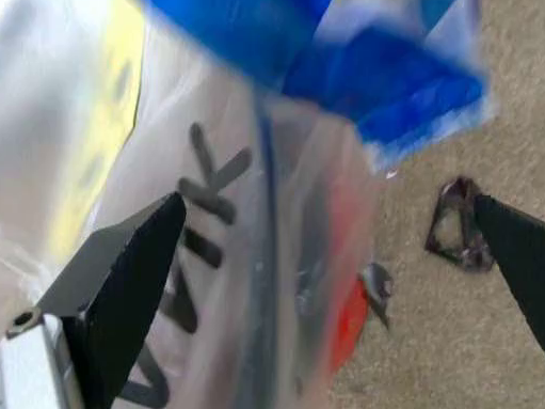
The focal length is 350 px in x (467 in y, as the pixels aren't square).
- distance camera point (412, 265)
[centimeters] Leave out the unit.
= 32.5
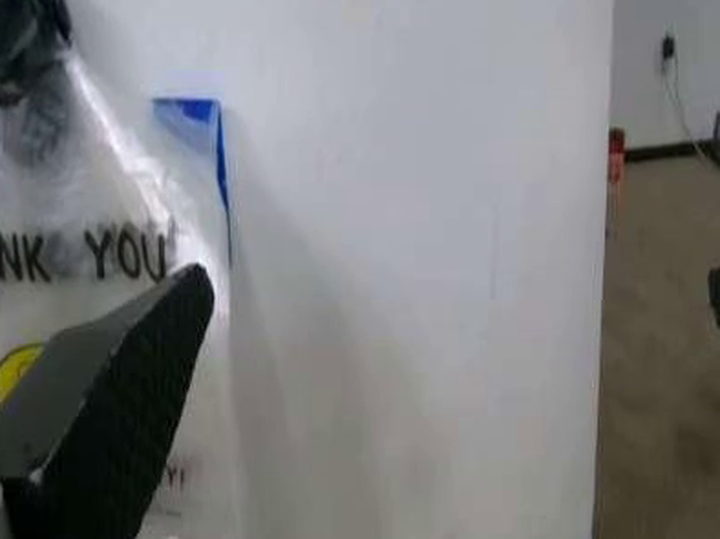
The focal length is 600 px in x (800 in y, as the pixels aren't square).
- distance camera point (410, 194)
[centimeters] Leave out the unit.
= 54.5
